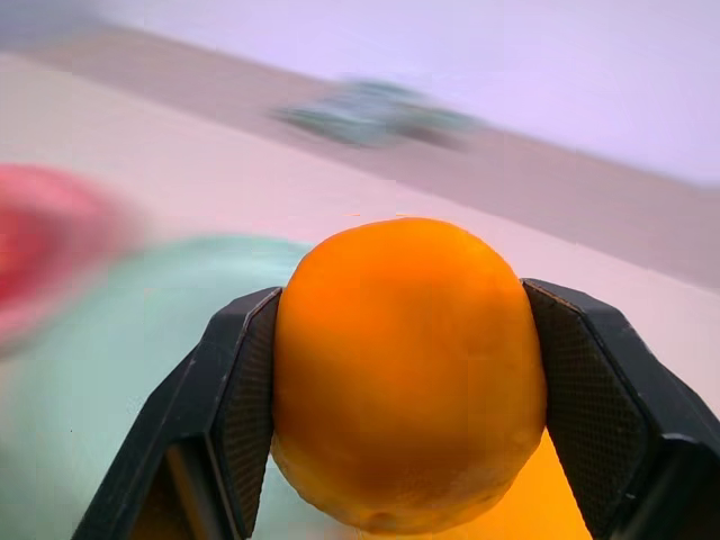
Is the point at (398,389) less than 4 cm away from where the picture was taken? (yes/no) No.
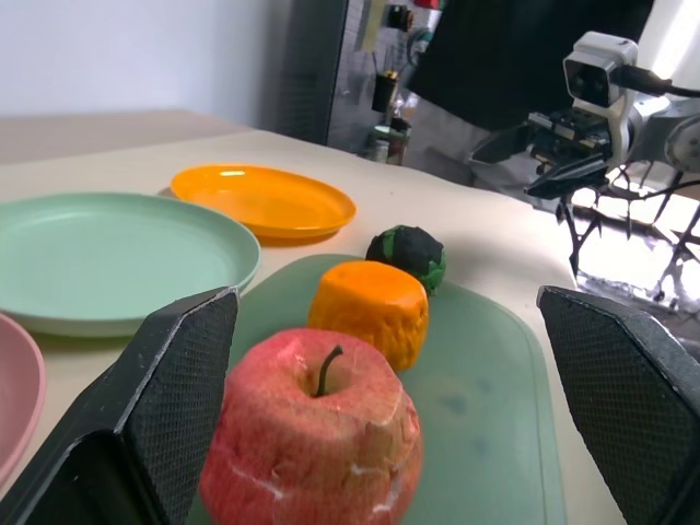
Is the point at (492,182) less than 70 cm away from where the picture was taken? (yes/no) No.
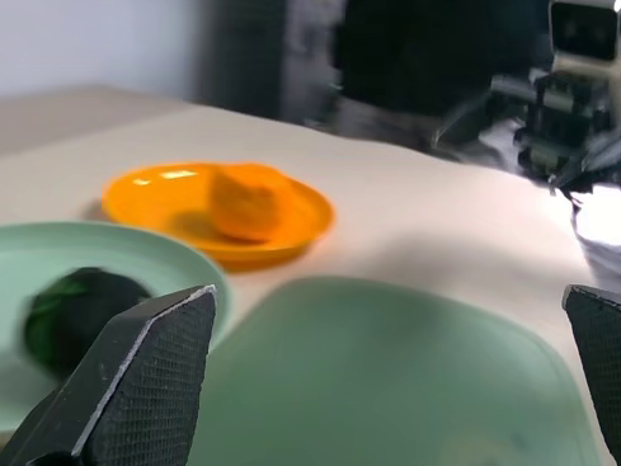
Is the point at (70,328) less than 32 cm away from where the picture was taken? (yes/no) Yes.
